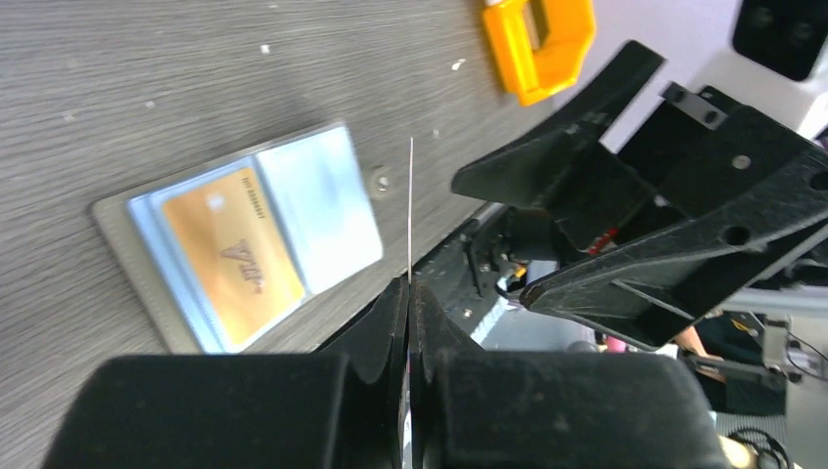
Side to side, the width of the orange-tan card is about 5.2 cm.
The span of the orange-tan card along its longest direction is 8.6 cm.
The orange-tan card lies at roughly 22.0 cm from the camera.
